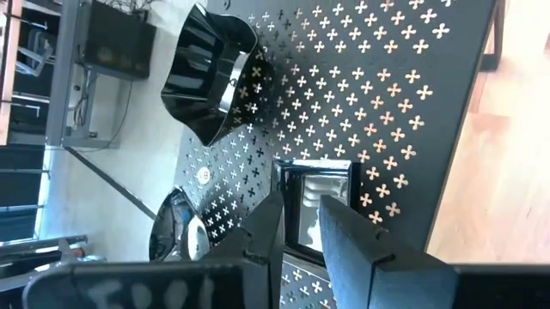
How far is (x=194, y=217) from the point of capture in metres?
0.23

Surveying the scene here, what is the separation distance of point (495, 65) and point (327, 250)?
262 millimetres

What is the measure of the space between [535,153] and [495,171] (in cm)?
3.0

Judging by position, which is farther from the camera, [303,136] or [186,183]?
[186,183]

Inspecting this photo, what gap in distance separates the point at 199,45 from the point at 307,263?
18.5 centimetres

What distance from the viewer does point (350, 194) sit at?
0.15m

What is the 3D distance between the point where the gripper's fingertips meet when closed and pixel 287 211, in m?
0.07

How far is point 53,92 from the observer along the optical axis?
7.246 ft

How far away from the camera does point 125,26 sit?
2.15m

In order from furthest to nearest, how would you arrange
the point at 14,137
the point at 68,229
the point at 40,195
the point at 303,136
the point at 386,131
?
the point at 40,195 → the point at 68,229 → the point at 14,137 → the point at 303,136 → the point at 386,131

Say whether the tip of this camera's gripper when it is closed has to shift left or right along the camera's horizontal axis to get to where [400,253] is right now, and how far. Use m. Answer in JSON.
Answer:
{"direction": "right", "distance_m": 0.017}

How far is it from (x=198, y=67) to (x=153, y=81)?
92.43 inches

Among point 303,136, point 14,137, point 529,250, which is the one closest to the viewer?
point 303,136

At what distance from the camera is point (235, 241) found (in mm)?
68

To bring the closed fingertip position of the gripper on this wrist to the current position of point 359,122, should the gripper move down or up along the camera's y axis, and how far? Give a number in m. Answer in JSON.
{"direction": "up", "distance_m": 0.040}

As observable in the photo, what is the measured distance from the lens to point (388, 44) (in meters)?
0.16

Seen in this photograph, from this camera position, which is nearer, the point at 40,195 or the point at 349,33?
the point at 349,33

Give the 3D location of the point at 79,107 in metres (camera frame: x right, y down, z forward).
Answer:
(-1.804, -0.450, 2.511)

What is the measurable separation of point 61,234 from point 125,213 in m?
1.89

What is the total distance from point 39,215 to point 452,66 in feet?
17.59

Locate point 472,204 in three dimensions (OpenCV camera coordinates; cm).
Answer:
(17.8, 4.4, 25.1)

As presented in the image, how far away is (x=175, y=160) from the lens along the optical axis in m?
2.05

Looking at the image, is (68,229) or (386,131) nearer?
(386,131)

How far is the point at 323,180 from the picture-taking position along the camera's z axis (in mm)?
165

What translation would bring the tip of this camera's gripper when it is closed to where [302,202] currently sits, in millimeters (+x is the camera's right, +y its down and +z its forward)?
(6, 10, 65)

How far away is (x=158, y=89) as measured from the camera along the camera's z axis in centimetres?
224.9

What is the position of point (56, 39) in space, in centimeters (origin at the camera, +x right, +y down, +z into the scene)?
(-173.9, -92.2, 216.3)
